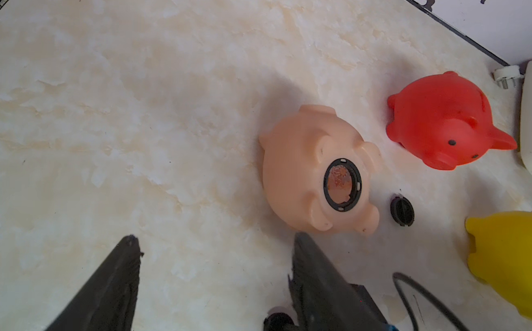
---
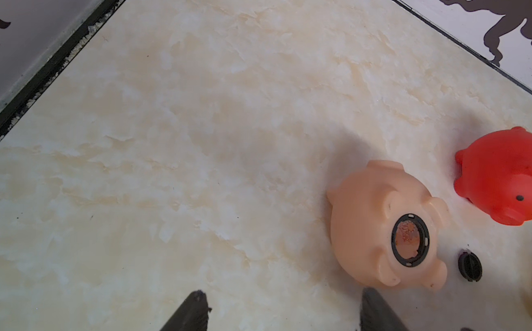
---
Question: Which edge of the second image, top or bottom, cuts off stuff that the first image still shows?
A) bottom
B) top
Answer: A)

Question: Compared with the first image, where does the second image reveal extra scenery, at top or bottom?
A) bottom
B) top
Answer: B)

